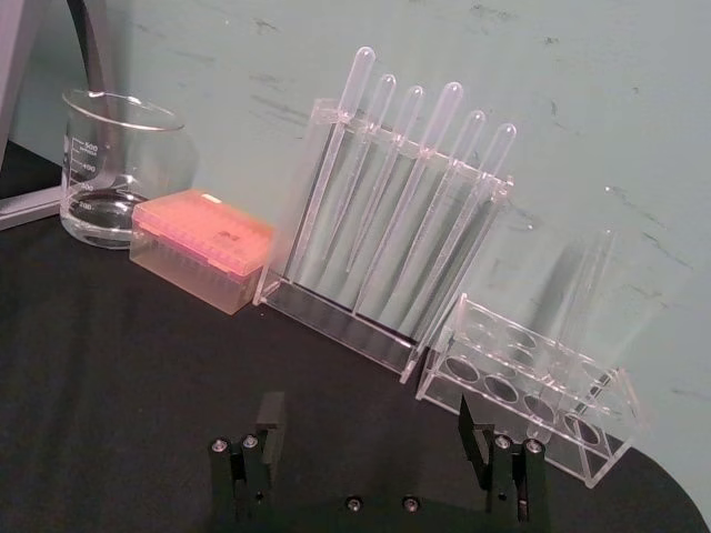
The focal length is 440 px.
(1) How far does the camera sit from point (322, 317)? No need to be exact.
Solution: 42 cm
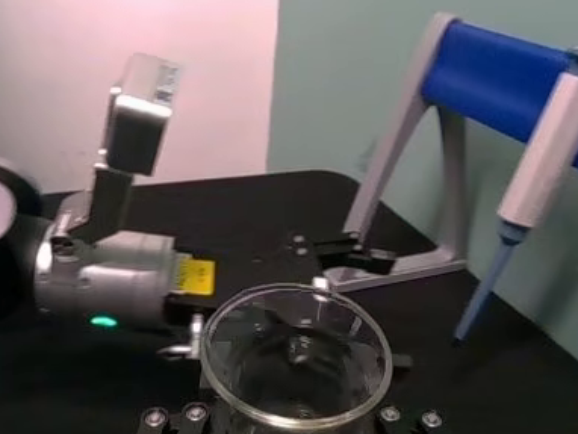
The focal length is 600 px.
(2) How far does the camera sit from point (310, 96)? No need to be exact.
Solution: 96 cm
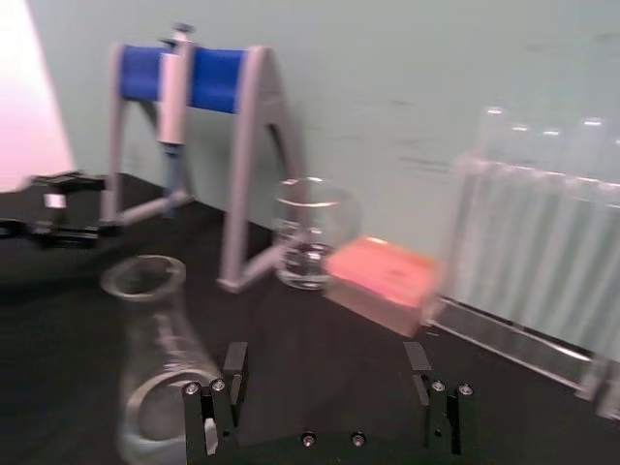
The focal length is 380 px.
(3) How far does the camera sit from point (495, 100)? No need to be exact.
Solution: 36 cm
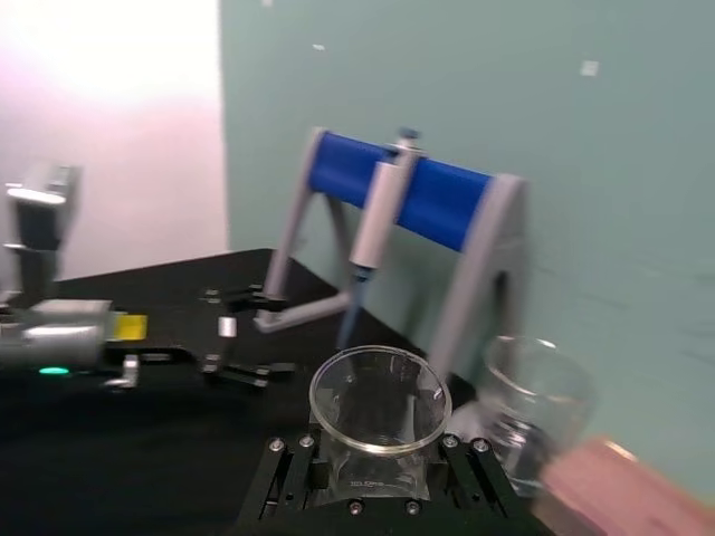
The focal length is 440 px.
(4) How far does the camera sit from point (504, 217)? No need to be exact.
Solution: 35 cm
